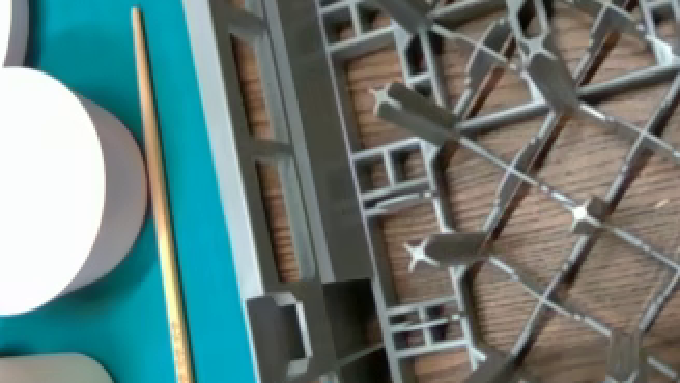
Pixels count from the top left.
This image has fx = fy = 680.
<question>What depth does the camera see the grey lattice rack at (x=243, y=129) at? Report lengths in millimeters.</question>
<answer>~241 mm.</answer>
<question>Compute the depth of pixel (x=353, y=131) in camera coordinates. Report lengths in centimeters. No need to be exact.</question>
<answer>~32 cm.</answer>
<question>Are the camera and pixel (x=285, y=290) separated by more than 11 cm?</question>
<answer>Yes.</answer>
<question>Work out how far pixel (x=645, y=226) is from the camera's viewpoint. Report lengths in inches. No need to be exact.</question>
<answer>~10 in.</answer>
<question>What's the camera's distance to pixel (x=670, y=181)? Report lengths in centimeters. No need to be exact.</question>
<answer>~26 cm.</answer>
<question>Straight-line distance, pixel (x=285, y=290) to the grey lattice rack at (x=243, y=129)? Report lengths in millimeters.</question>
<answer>~58 mm.</answer>
